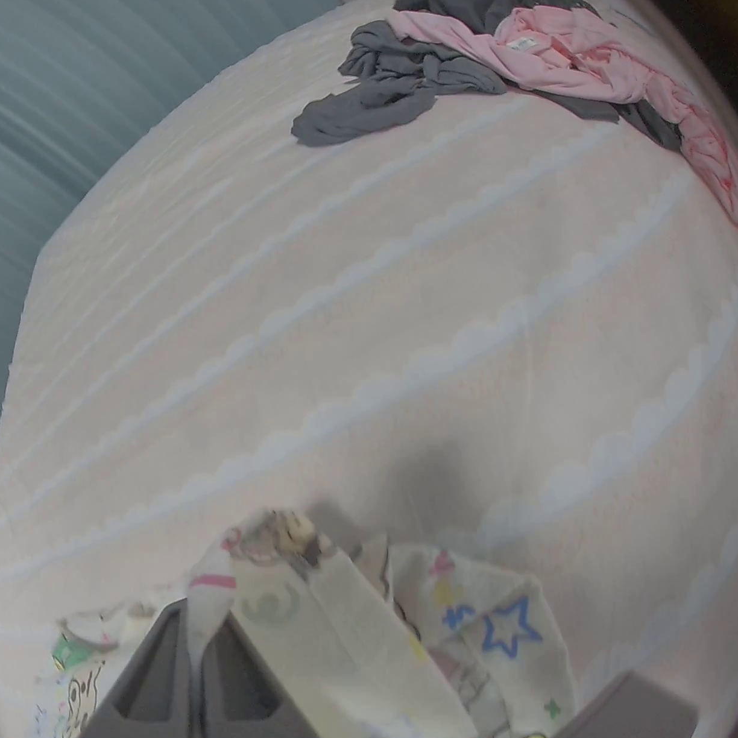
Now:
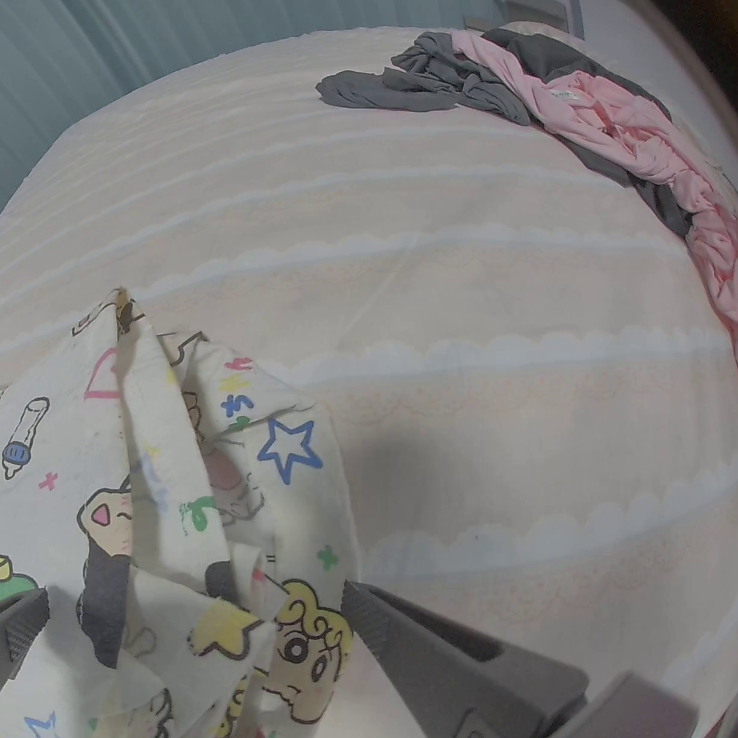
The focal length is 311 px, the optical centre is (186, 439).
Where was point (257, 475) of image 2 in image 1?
[483, 662]
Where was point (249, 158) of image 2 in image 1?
[278, 246]
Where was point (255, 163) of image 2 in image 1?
[290, 250]
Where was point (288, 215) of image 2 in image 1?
[377, 317]
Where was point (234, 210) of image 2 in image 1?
[306, 323]
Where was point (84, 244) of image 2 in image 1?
[136, 396]
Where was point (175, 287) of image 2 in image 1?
[291, 448]
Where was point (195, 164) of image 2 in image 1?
[216, 269]
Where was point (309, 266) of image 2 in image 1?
[440, 387]
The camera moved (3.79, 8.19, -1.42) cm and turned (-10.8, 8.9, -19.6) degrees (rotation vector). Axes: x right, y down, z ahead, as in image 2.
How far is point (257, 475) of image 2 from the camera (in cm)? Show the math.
In image 1: (483, 662)
Lens distortion: too large to triangulate
Depth by eye ≈ 11.4 cm
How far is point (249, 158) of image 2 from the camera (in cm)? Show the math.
In image 1: (278, 246)
Lens distortion: too large to triangulate
Depth by eye ≈ 20.9 cm
